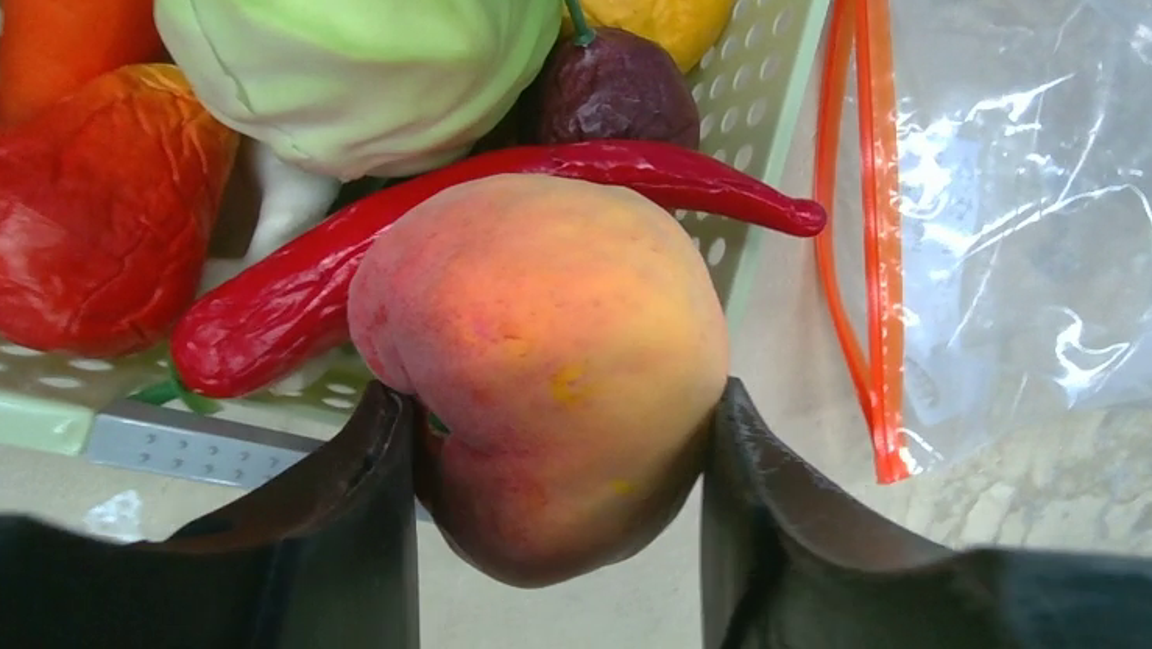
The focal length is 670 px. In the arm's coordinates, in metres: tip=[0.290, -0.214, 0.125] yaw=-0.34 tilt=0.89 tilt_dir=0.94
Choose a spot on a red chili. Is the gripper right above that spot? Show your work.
Red chili: pixel (265, 322)
Where the gripper would land: (493, 344)
Offset right in the picture ≈ -0.067 m
Offset up in the picture ≈ 0.015 m
Picture right, in the arm's axes = (cos(yaw), sin(yaw)) = (cos(-0.34), sin(-0.34)) = (0.943, -0.333)
Picture up, in the arm's axes = (-sin(yaw), cos(yaw)) = (0.333, 0.943)
Move = offset right · picture right + offset up · picture up = -0.067 · (0.943, -0.333) + 0.015 · (0.333, 0.943) = (-0.058, 0.036) m
Goal = tip + move = (0.290, -0.214) + (-0.058, 0.036) = (0.232, -0.178) m
Distance to move = √((-0.058)² + 0.036²) = 0.068 m
Lined up (within 0.02 m)? 0.068 ≥ 0.02, so no
